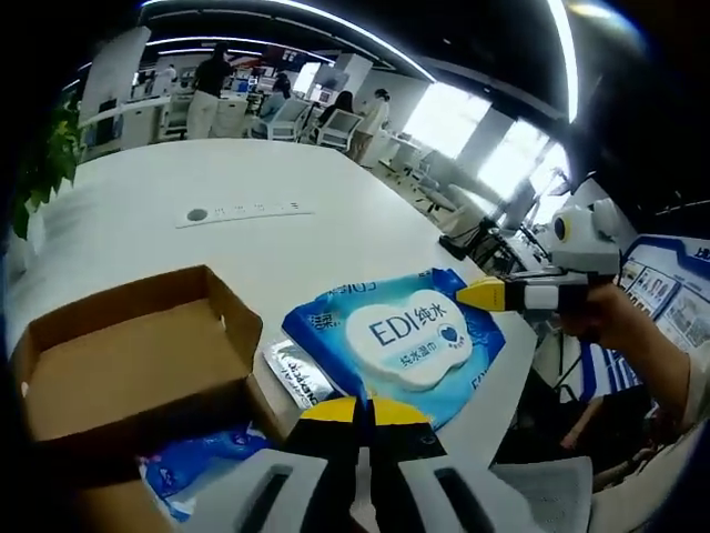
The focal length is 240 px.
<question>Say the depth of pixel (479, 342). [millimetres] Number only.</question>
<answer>183</answer>
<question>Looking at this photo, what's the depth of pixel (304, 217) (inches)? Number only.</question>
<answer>17.9</answer>
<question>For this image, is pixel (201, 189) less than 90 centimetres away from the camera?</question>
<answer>yes</answer>
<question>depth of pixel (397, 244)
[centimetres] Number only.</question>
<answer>53.9</answer>
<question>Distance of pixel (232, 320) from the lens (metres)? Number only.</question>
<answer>0.164</answer>
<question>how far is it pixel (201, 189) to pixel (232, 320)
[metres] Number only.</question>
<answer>0.407</answer>
